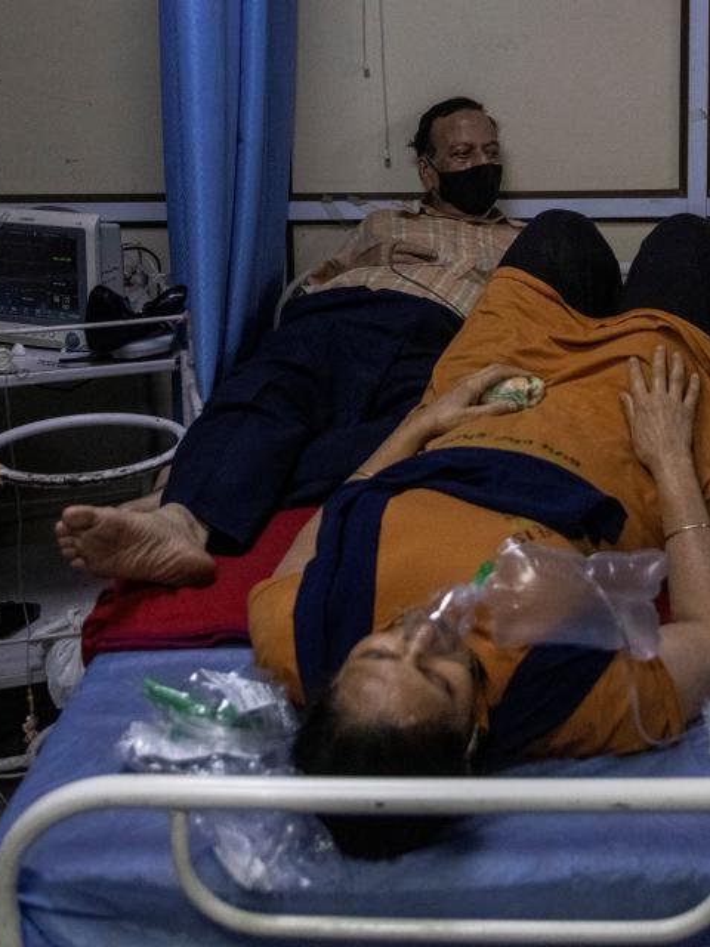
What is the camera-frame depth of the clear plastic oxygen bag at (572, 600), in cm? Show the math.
Opposite edges: (479, 586), (656, 606)
Real size across the view ≈ 21.5 cm
Size in pixels = √((656 − 479)² + (606 − 586)²) = 178 px
Focal length ≈ 1640 px
Depth = focal length × real size ÷ size in pixels = 1640 × 21.5 ÷ 178 = 198.1 cm
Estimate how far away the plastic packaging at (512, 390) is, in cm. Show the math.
Opposite edges: (483, 394), (544, 391)
Real size across the view ≈ 9.6 cm
Size in pixels = √((544 − 483)² + (394 − 391)²) = 61 px
Depth = focal length × real size ÷ size in pixels = 1640 × 9.6 ÷ 61 = 258.1 cm
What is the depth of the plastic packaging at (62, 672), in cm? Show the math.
Opposite edges: (56, 639), (63, 709)
Real size across the view ≈ 12.0 cm
Size in pixels = √((63 − 56)² + (709 − 639)²) = 70 px
Depth = focal length × real size ÷ size in pixels = 1640 × 12.0 ÷ 70 = 281.1 cm
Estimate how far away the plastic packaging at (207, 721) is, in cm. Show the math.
Opposite edges: (122, 735), (293, 737)
Real size across the view ≈ 19.9 cm
Size in pixels = √((293 − 122)² + (737 − 735)²) = 171 px
Depth = focal length × real size ÷ size in pixels = 1640 × 19.9 ÷ 171 = 190.9 cm
